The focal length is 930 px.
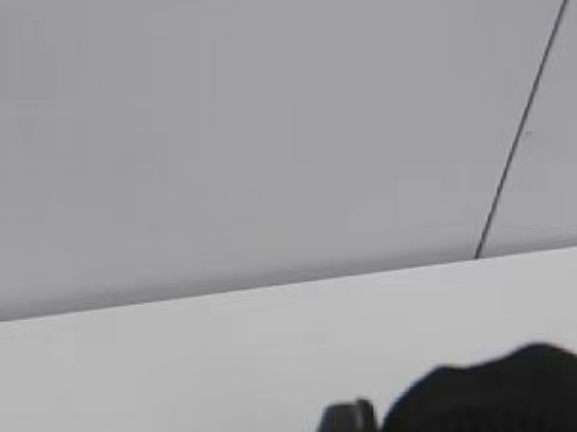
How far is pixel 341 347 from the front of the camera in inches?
20.70

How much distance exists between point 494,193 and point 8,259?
305mm

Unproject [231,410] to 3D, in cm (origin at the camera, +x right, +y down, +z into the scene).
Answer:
(-2.8, 9.8, 47.4)

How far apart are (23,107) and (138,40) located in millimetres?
62

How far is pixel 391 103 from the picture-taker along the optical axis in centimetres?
54.1

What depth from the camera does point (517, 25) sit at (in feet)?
1.785

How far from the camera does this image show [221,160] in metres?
0.519

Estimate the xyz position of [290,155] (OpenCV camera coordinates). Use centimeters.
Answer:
(0.1, -3.5, 53.4)

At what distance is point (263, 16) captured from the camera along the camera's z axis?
0.480m

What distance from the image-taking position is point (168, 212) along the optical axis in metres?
0.524

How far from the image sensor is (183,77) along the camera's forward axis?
48.2cm

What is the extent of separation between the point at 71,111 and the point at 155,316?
126 mm

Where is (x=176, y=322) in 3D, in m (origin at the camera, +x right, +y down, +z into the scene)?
(-0.062, 0.059, 0.527)

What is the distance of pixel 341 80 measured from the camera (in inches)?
20.45

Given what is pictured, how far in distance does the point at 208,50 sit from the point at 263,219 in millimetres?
116

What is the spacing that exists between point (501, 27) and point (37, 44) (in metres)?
0.259

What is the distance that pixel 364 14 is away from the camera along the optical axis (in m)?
0.501

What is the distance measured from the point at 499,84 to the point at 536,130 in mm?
50
